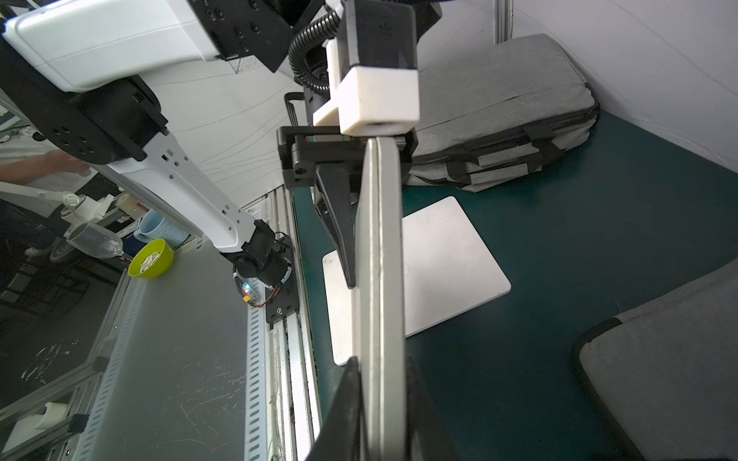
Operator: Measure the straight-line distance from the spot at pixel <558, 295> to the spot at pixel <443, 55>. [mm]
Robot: 613 millimetres
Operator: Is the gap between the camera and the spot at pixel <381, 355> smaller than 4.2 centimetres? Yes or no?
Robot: no
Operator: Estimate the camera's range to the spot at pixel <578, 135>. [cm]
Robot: 47.5 centimetres
